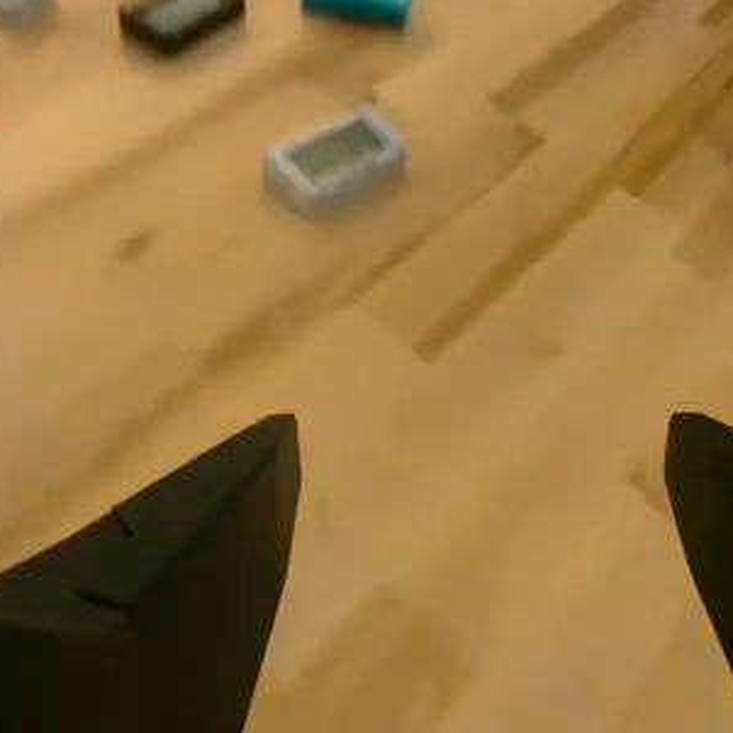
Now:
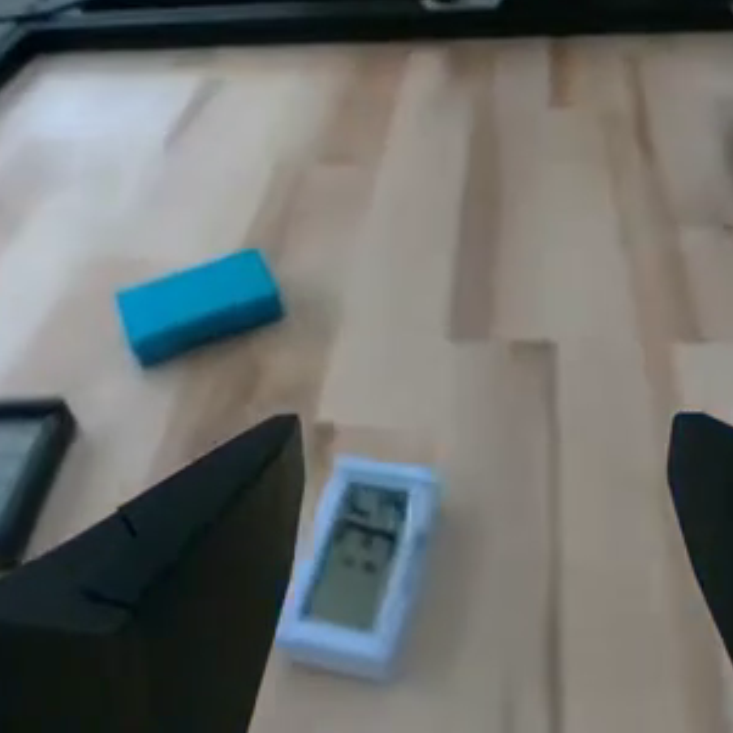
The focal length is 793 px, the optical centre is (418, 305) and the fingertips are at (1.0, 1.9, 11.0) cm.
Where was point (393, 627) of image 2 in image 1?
[329, 190]
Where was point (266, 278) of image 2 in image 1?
out of view
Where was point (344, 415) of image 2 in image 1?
[390, 98]
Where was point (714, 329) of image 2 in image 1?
[652, 196]
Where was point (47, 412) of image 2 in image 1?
out of view
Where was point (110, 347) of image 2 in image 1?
out of view
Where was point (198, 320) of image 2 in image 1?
out of view
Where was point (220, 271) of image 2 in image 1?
out of view
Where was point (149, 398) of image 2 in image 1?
[292, 25]
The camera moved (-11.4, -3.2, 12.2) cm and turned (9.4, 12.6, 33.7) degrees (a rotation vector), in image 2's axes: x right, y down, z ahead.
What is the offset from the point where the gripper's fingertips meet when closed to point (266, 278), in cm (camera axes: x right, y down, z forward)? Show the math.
In image 1: out of view, so can't triangulate
Estimated depth ≈ 32.6 cm
Right of the camera = (x - centre x) × depth / focal length = (266 - 418) × 32.6 / 793 = -6.2 cm
Down from the camera = (y - centre y) × depth / focal length = (278 - 305) × 32.6 / 793 = -1.1 cm
Offset = (right, down, depth) - fingertips = (-6.2, -1.1, 32.6) - (1.0, 1.9, 11.0) = (-7.2, -3.0, 21.6) cm
Would closing now pinch that exact spot? no
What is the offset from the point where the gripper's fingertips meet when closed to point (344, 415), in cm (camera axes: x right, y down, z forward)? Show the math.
In image 1: (390, 98)
Lens distortion: small
Without the rotation = (390, 98) rotated by (-9.4, -12.6, -33.7) degrees = (147, 321)
Parallax in x = 147 - 344 = -197 px
Pixels from centre = 147 - 418 = -271 px
Depth = (focal length × move right - pixels from centre × move ahead) / parallax = (793 × (-11.4) - (-271) × 12.2) / (-197) = (-9040.2 - (-3306.2)) / (-197) = -5734 / (-197) = 29.1 cm
Right of the camera = (x - centre x) × depth / focal length = (344 - 418) × 29.1 / 793 = -2.7 cm
Down from the camera = (y - centre y) × depth / focal length = (415 - 305) × 29.1 / 793 = 4.0 cm
Offset = (right, down, depth) - fingertips = (-2.7, 4.0, 29.1) - (1.0, 1.9, 11.0) = (-3.7, 2.1, 18.1) cm
Would closing now pinch that exact spot? no
